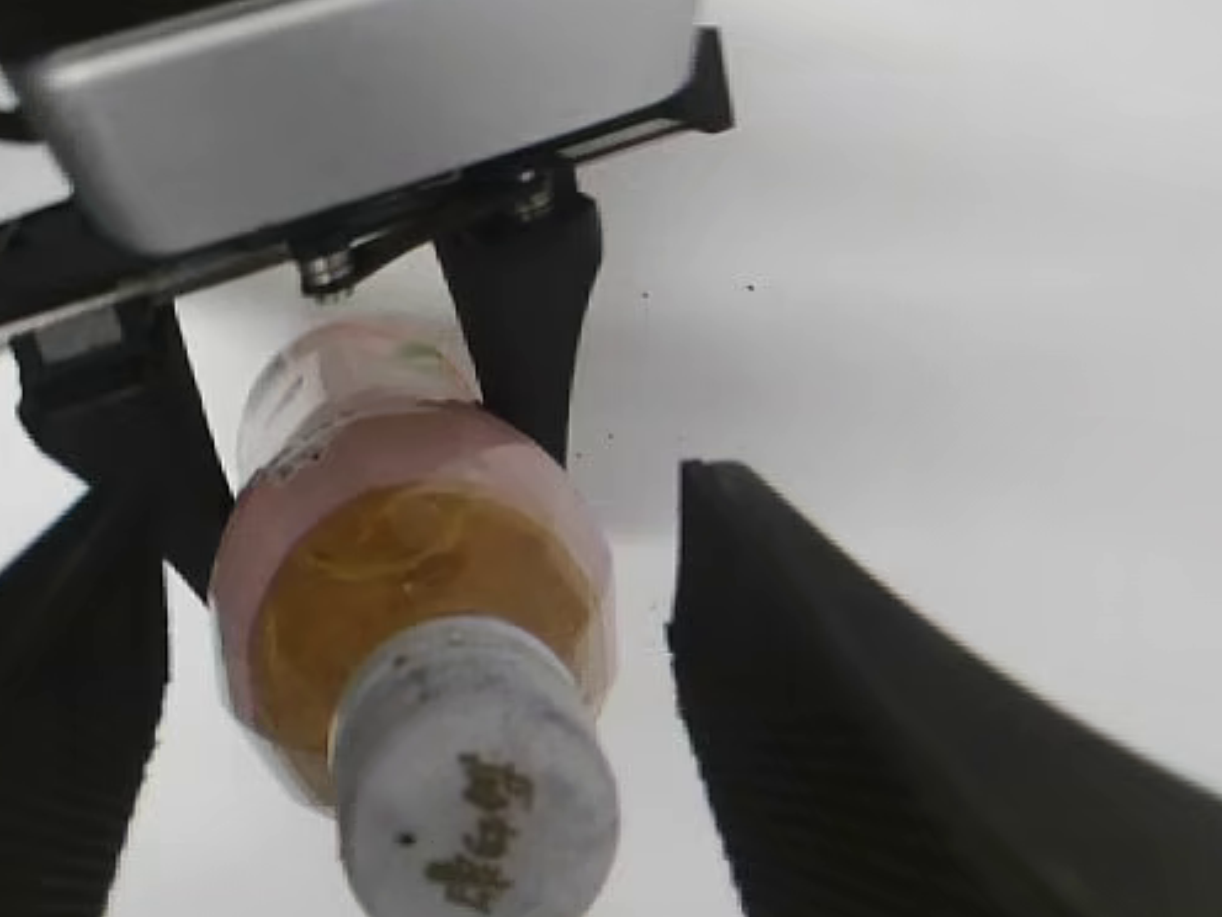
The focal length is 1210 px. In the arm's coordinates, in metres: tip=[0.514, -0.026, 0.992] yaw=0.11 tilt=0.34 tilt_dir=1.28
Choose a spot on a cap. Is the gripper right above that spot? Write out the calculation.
Cap: pixel (471, 794)
Spot straight below the gripper: (376, 443)
Error right in the picture ≈ 0.003 m
Error up in the picture ≈ -0.021 m
Picture right, in the arm's axes = (cos(yaw), sin(yaw)) = (cos(0.11), sin(0.11)) = (0.994, 0.110)
Picture up, in the arm's axes = (-sin(yaw), cos(yaw)) = (-0.110, 0.994)
Move = error right · picture right + error up · picture up = 0.003 · (0.994, 0.110) + (-0.021) · (-0.110, 0.994) = (0.005, -0.021) m
Goal = tip + move = (0.514, -0.026) + (0.005, -0.021) = (0.519, -0.047) m
Distance to move = √(0.005² + (-0.021)²) = 0.022 m
Lined up (within 0.02 m)? 0.022 ≥ 0.02, so no
